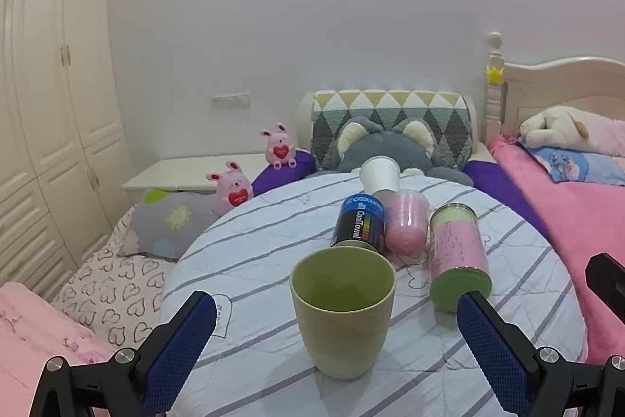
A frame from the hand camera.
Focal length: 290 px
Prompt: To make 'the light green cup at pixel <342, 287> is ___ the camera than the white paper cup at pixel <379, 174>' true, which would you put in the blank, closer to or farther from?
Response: closer to

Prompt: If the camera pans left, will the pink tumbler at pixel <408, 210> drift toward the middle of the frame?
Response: no

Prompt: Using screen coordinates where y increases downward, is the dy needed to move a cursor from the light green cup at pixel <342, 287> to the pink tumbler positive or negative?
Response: negative

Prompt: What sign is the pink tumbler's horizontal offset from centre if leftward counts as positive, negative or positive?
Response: negative

